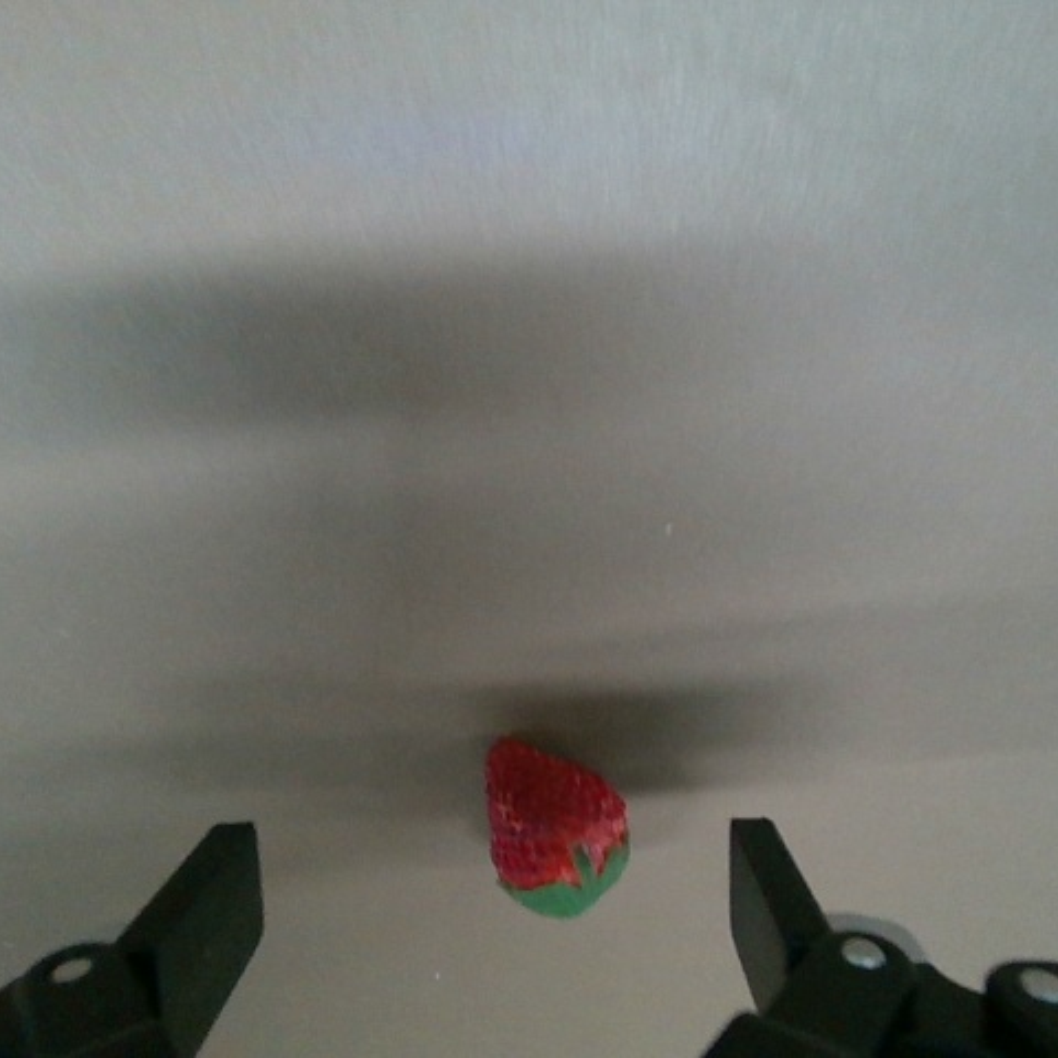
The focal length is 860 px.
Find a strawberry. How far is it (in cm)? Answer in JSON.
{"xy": [558, 825], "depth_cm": 17.3}
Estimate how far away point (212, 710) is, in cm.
18.9
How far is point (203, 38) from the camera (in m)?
0.14
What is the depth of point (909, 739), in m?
0.19
